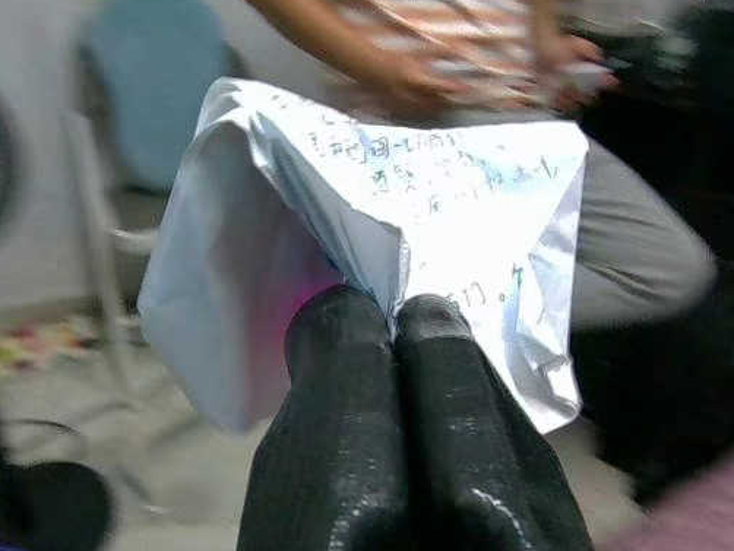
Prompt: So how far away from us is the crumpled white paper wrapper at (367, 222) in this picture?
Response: 3.9 inches

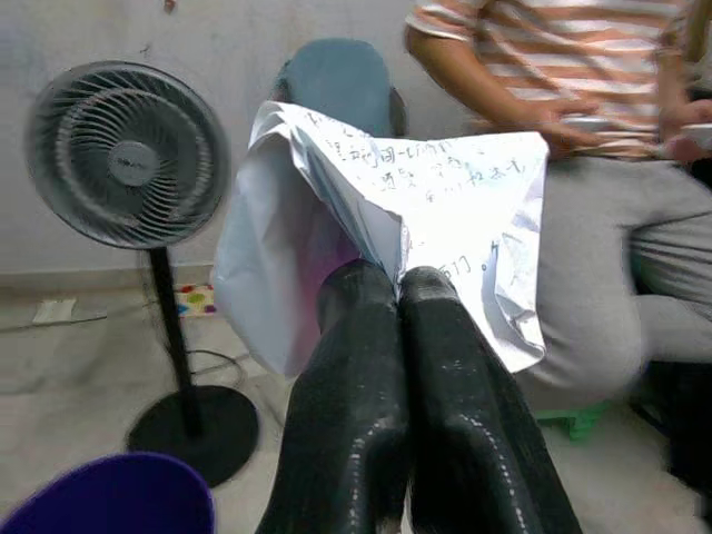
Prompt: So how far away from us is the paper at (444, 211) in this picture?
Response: 5.0 inches

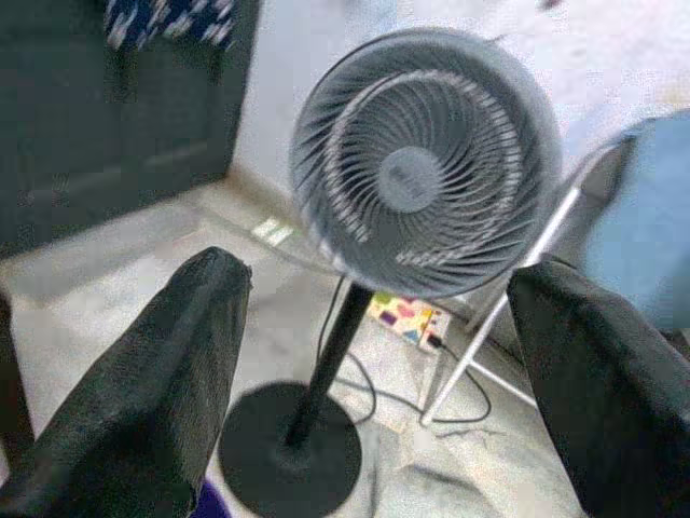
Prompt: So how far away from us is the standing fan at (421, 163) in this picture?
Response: 16.7 inches

